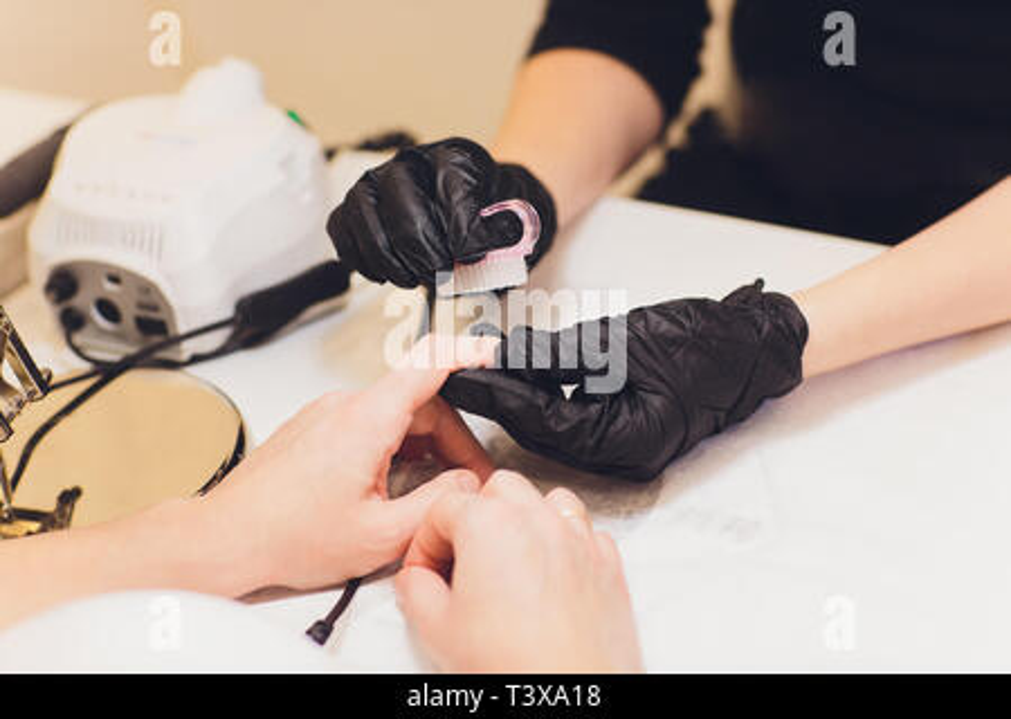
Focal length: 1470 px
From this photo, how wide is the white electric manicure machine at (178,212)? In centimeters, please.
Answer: 13.5 centimeters.
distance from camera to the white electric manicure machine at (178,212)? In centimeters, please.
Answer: 82.0 centimeters.
